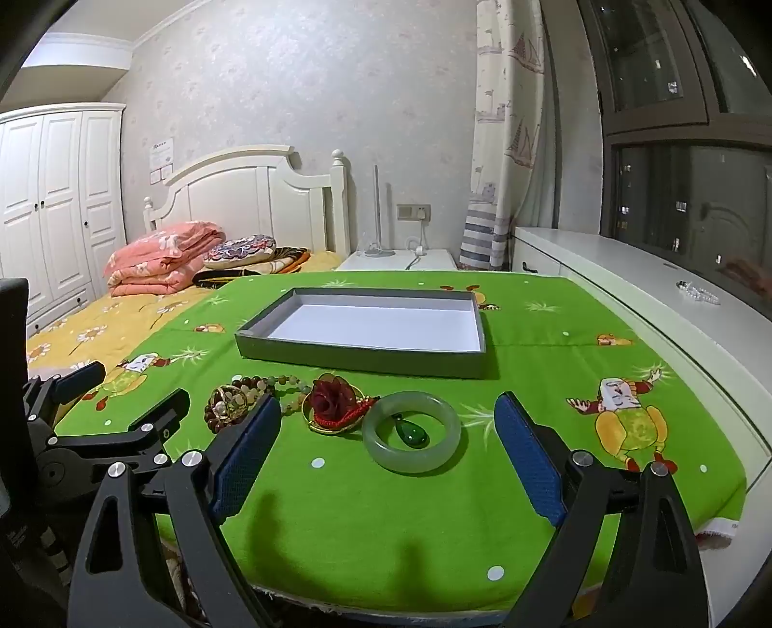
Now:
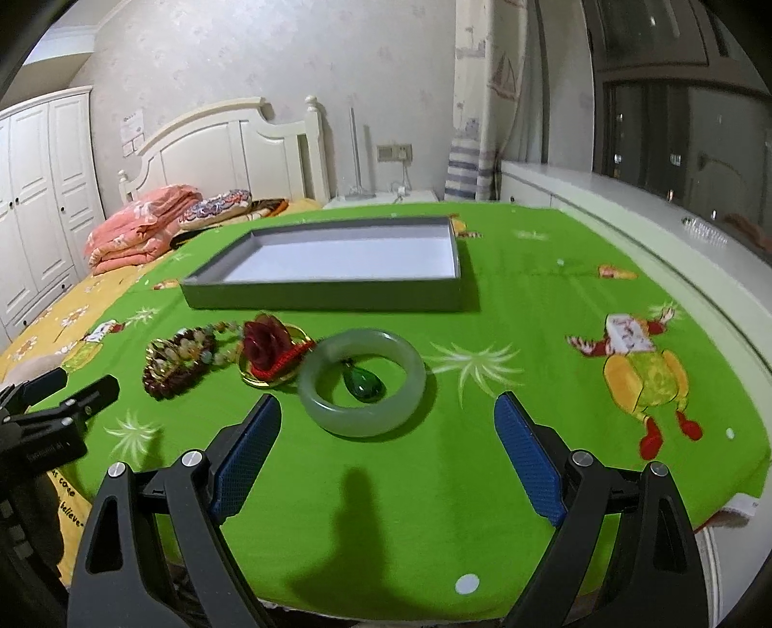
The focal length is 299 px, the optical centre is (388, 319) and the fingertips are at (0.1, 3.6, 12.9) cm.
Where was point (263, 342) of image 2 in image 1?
[332, 398]
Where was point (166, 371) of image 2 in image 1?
[230, 413]
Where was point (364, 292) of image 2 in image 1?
[408, 361]
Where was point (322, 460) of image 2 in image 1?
[380, 489]
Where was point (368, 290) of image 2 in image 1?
[411, 360]
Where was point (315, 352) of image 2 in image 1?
[373, 408]
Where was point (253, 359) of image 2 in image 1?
[320, 411]
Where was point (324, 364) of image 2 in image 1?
[380, 417]
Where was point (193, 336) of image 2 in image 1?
[255, 384]
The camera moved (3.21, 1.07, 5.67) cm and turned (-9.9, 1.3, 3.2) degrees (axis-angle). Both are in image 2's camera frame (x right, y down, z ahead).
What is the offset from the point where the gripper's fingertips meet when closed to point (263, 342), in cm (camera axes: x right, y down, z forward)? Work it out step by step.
Same point in image 1: (332, 398)
Lens distortion: too large to triangulate
Depth: about 18.5 cm
Right of the camera: about -8.3 cm
Down from the camera: about 1.5 cm
From the fingertips = (right, down, depth) - fingertips = (-8.3, 1.5, 18.5) - (0.1, 3.6, 12.9) = (-8.4, -2.1, 5.6) cm
Is that point where the fingertips would close? no
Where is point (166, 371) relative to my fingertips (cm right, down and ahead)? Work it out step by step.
Same point in image 1: (230, 413)
Lens distortion: too large to triangulate
Depth: about 18.9 cm
Right of the camera: about -17.9 cm
Down from the camera: about 4.2 cm
From the fingertips = (right, down, depth) - fingertips = (-17.9, 4.2, 18.9) - (0.1, 3.6, 12.9) = (-18.0, 0.6, 6.0) cm
Is that point where the fingertips would close? no
